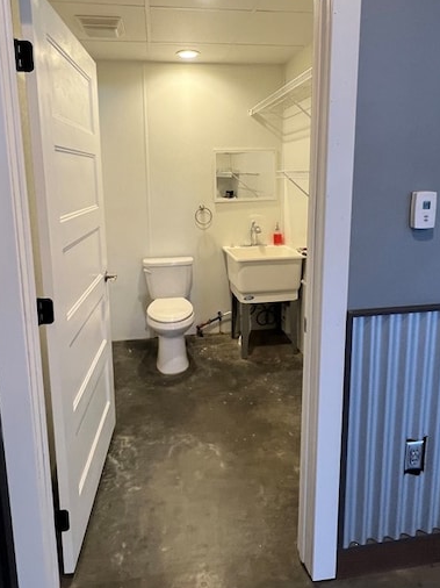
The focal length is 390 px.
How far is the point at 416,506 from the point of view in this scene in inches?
62.2

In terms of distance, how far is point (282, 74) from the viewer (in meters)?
3.04

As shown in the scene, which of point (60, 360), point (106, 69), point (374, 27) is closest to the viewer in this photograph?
point (374, 27)

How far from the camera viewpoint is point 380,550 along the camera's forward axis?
160 cm

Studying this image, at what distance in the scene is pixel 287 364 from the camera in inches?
121

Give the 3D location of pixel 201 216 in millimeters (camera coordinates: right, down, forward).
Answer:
(-164, -689, 3313)

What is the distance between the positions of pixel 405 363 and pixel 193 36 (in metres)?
2.26

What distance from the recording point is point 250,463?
213 cm

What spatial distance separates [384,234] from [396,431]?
0.71 m

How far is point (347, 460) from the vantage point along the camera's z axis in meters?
1.46

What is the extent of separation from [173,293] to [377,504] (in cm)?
207

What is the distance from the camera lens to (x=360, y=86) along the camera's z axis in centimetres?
108

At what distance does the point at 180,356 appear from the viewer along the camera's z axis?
2.98 metres

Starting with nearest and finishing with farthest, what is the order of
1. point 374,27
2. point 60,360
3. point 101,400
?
point 374,27 < point 60,360 < point 101,400

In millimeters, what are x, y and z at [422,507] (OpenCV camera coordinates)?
(734, 754, 1589)

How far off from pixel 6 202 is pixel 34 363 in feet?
1.55

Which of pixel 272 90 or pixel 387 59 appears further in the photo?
pixel 272 90

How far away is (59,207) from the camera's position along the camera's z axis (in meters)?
1.27

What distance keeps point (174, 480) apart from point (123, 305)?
5.62ft

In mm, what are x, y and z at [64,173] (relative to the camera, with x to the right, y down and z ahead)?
(-547, -430, 1320)

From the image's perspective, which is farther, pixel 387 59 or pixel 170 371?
pixel 170 371

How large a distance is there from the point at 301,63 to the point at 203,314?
7.13 ft

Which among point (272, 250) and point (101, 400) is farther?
point (272, 250)
